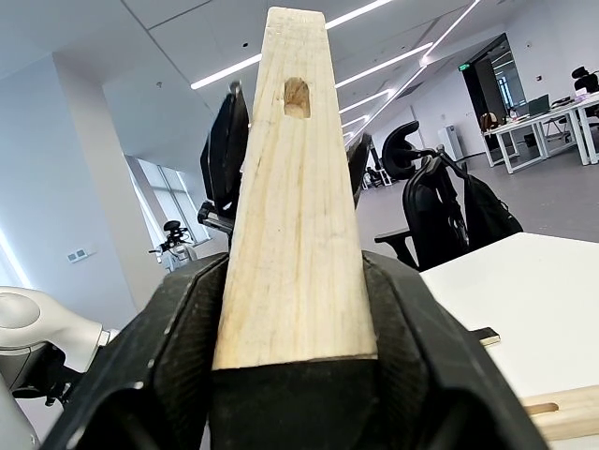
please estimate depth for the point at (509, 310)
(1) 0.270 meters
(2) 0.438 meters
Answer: 2
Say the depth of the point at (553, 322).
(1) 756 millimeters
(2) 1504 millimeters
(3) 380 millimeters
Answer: 3
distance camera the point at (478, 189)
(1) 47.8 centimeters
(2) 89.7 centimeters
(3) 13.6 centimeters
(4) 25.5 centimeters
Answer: 2
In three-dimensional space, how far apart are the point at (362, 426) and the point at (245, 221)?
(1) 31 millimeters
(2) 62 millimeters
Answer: 2
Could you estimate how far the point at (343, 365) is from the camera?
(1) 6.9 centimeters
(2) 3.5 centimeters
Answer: 1
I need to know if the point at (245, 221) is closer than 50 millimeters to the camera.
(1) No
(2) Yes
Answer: 1
